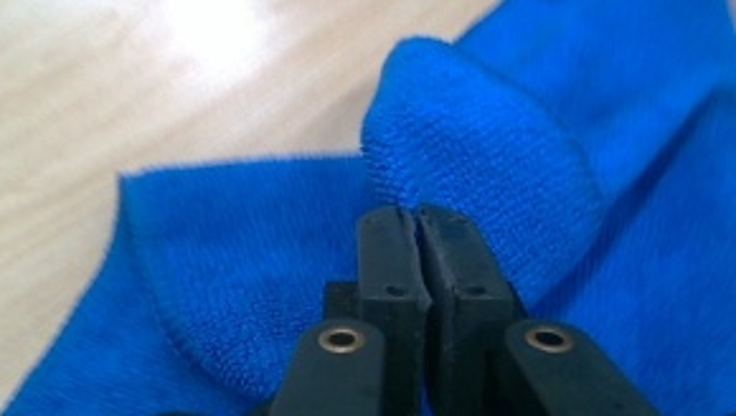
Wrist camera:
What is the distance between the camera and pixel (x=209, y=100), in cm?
19.5 cm.
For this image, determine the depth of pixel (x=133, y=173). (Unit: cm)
15.9 cm.
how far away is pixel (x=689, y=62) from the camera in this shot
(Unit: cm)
18.6 cm.
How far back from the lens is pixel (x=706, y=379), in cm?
11.6 cm.
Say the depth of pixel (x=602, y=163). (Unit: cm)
16.6 cm.
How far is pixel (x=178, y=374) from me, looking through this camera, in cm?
12.0 cm.
